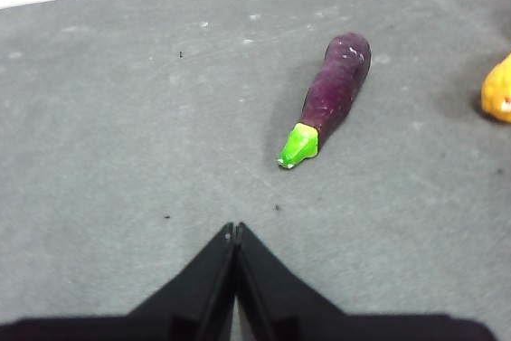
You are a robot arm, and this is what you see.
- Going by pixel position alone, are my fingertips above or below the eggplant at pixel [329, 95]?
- below
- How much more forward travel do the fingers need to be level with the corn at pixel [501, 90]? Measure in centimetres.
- 17.7 cm
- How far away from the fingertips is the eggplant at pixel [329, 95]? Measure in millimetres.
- 207 mm
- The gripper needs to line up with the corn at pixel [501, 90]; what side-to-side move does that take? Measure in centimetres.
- right: 19.0 cm
